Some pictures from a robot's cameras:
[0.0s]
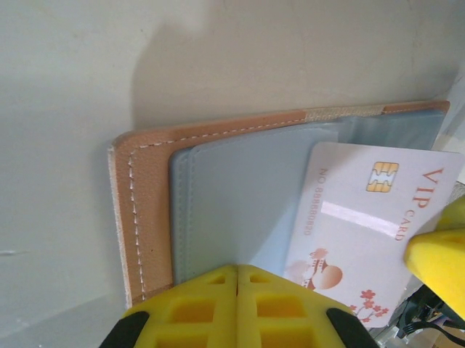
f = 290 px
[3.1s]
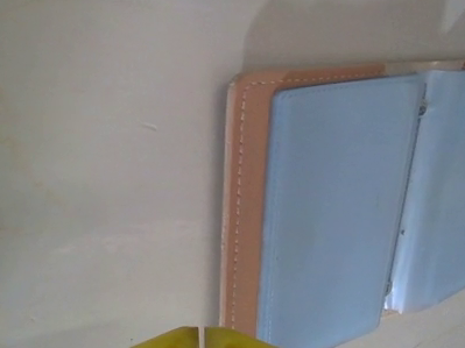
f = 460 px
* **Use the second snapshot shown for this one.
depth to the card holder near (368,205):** 0.15 m
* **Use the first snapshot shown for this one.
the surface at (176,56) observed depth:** 0.06 m
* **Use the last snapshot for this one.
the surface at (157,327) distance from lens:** 0.13 m
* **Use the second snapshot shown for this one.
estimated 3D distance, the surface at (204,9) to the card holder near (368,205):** 0.08 m
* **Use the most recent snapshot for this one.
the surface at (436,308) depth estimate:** 0.23 m
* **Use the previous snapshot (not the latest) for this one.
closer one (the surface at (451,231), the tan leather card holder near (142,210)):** The tan leather card holder near (142,210)
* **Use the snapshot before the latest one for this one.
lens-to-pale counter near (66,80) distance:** 0.05 m
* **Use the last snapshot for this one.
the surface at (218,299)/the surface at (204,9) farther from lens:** The surface at (218,299)
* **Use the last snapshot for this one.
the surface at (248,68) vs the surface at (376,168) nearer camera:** The surface at (248,68)
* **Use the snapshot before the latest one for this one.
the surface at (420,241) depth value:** 0.11 m
